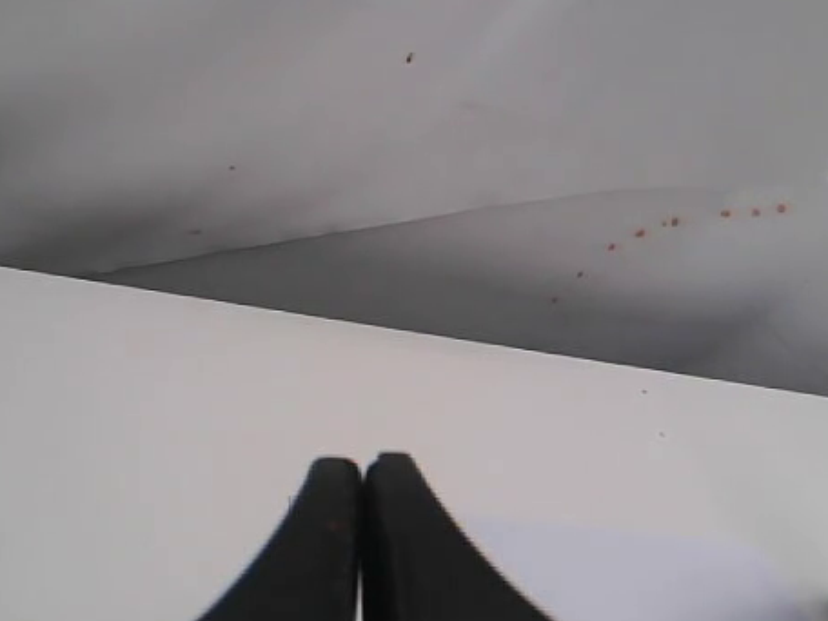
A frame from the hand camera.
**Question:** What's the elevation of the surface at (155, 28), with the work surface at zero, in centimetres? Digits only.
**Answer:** 16.8

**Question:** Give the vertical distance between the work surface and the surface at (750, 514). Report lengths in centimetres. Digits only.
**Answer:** 0.0

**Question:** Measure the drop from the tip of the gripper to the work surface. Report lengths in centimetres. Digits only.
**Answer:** 28.4

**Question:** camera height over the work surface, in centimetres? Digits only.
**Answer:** 37.2

